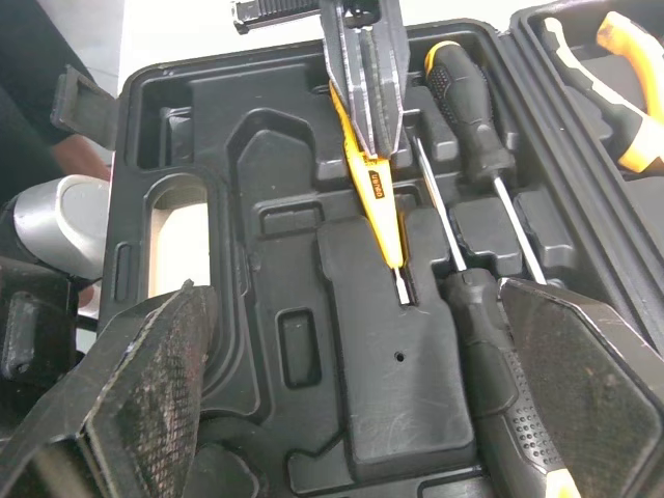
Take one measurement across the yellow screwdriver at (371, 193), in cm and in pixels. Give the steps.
Actual span ≈ 1.3 cm
Edge pixels: (360, 197), (391, 187)
Span in the image = √((391 − 360)² + (197 − 187)²) = 33 px
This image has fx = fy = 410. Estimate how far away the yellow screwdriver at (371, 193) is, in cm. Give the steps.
Distance from the camera = focal length × actual span / span in the image = 410 × 1.3 / 33 = 16.2 cm
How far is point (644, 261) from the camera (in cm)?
14.5
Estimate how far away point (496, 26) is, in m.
0.238
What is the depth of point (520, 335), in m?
0.091
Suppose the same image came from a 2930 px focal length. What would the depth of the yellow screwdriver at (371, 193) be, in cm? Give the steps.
Distance from the camera = focal length × actual span / span in the image = 2930 × 1.3 / 33 = 115.4 cm
